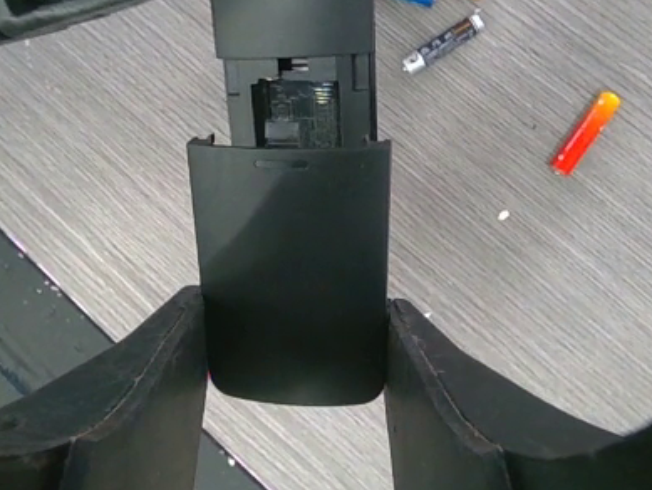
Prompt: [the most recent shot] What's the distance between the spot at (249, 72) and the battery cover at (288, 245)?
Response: 1.8 in or so.

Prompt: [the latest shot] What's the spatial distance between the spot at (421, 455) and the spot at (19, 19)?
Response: Roughly 4.5 in.

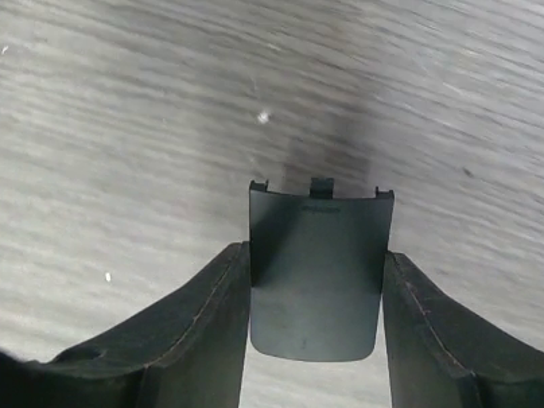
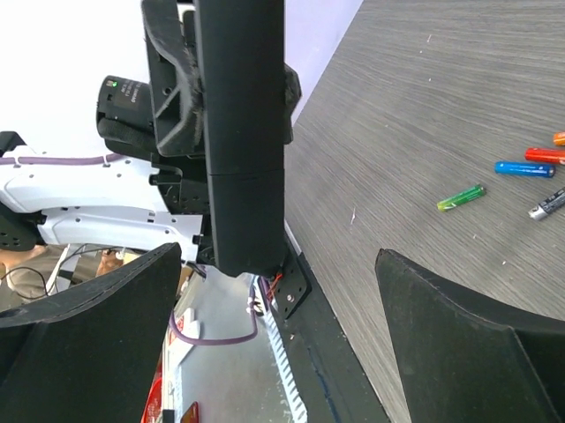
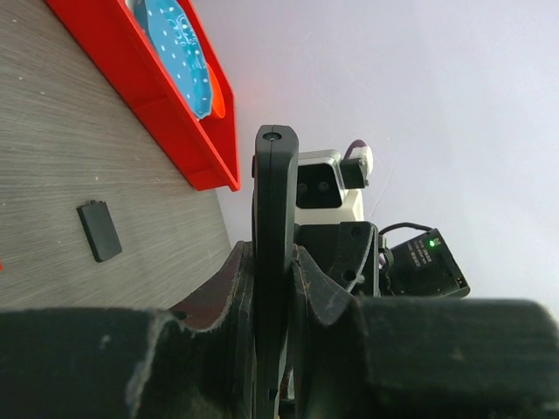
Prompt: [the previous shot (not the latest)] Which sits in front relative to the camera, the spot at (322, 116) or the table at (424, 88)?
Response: The table at (424, 88), it seems.

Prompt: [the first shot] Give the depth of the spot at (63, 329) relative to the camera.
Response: About 14.4 in.

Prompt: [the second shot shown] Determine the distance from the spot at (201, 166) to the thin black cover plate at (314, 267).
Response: Best guess: 1.8 in.

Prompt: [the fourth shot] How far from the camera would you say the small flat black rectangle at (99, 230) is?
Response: The small flat black rectangle at (99, 230) sits about 13.1 in away.

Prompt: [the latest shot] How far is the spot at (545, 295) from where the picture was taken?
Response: Maybe 27.8 in.

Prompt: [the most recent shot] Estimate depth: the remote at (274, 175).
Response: 3.7 in or so.

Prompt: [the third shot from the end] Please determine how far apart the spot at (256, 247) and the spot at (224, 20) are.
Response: I get 2.4 in.

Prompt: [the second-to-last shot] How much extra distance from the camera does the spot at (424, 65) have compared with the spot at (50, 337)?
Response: The spot at (424, 65) sits 14.0 in further back.

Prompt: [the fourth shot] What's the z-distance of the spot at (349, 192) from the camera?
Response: Around 10.5 in.

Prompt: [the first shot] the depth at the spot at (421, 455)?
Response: Somewhere near 4.0 in.

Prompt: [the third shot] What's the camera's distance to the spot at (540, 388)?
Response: Depth: 2.3 in.

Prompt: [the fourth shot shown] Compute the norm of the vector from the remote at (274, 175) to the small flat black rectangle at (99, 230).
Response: Best guess: 11.7 in.

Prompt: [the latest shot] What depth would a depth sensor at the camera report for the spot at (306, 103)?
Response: Estimated at 29.1 in.

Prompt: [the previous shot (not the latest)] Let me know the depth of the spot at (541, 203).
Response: Close to 10.2 in.

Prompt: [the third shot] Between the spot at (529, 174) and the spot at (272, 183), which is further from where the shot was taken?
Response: The spot at (529, 174) sits farther back.

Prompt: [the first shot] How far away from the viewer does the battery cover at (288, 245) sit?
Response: Its depth is about 4.8 in.

